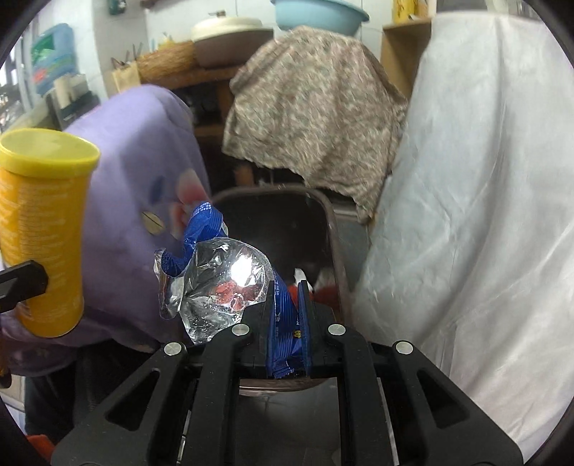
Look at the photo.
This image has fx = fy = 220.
[request] Which is the more faraway one, the patterned cloth at x=312, y=100 or the dark brown trash bin at x=331, y=233? Reply in plain English.
[reply] The patterned cloth is the more distant one.
[request] Out of pixel x=298, y=209 and pixel x=216, y=276, which one is the farther away? Reply in plain English.
[reply] That's pixel x=298, y=209.
[request] How far is the dark brown trash bin at x=331, y=233 to the patterned cloth at x=312, y=100? Reply in plain English.
[reply] 489 mm
